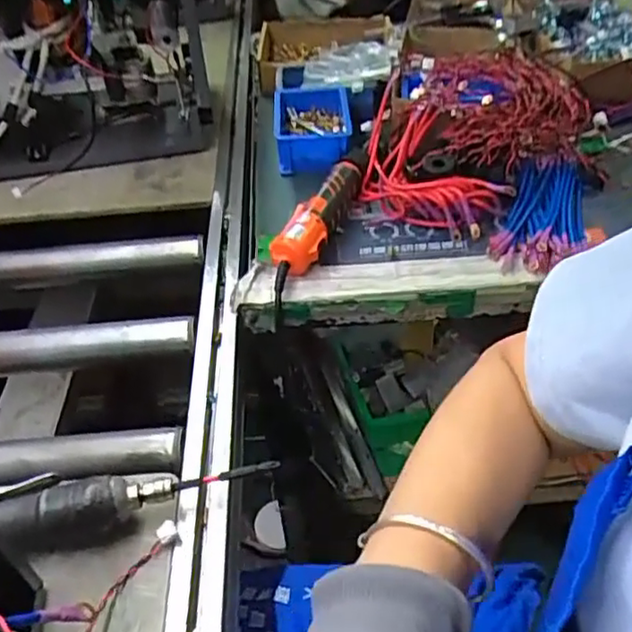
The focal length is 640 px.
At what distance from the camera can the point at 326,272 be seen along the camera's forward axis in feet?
2.187

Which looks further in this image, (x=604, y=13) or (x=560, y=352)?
(x=604, y=13)

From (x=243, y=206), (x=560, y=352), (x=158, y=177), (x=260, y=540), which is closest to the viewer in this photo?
(x=560, y=352)

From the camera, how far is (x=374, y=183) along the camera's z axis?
768 millimetres

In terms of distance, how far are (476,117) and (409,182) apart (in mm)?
103

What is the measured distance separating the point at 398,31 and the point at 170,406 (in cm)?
91.2

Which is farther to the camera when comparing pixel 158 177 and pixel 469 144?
pixel 158 177

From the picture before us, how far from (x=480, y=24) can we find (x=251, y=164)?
1.526 feet

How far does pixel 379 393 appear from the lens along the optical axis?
94.9cm

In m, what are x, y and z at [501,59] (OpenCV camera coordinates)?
(0.262, -0.362, 0.901)

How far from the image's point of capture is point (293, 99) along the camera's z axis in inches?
36.09

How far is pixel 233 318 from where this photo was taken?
0.661 metres

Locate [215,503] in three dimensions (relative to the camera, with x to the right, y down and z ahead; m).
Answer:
(-0.082, 0.153, 0.520)

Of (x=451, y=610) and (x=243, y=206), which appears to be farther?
(x=243, y=206)

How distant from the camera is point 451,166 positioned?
0.730 meters

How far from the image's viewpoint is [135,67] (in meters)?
0.980

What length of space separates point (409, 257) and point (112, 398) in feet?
3.062

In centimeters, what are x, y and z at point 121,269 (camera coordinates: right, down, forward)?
(-24.6, -5.9, 80.7)

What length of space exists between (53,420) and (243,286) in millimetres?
419

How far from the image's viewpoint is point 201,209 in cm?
85.0

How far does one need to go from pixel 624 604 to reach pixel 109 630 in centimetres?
35.1

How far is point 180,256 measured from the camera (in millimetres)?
799

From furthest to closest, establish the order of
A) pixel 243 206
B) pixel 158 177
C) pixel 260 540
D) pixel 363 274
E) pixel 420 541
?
pixel 260 540
pixel 158 177
pixel 243 206
pixel 363 274
pixel 420 541
